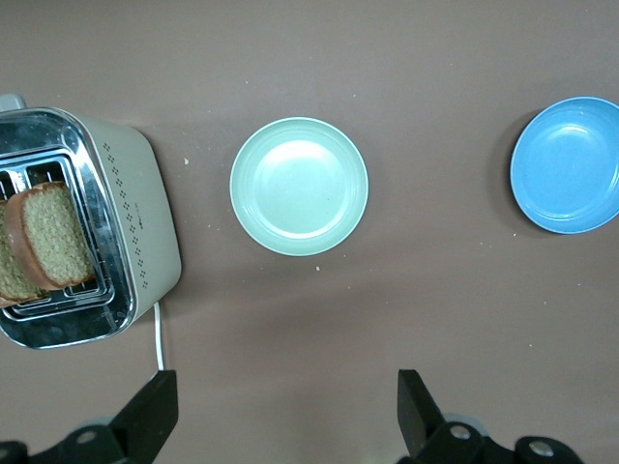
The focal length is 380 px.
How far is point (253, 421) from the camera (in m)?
0.63
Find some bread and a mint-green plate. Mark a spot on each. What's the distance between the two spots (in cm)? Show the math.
Bread: pixel (48, 244), depth ~ 36.3 cm
Mint-green plate: pixel (300, 174), depth ~ 55.4 cm
Gap in the image plane ~ 25.9 cm
Depth gap = 55.4 - 36.3 = 19.1 cm
Straight-line distance = sqrt(gap in the image plane**2 + depth gap**2) = sqrt(25.9**2 + 19.1**2) = 32.2 cm
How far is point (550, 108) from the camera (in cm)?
53.1
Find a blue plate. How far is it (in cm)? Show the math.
Location: (566, 152)
Edge pixels: (564, 101), (564, 233)
Size in the image = 233 - 101 = 132 px
Physical size ~ 19.4 cm
Depth = focal length * physical size / size in the image = 380 * 19.4 / 132 = 55.8 cm
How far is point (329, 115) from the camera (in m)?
0.55
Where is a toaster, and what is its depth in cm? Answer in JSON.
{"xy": [103, 159], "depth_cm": 39.3}
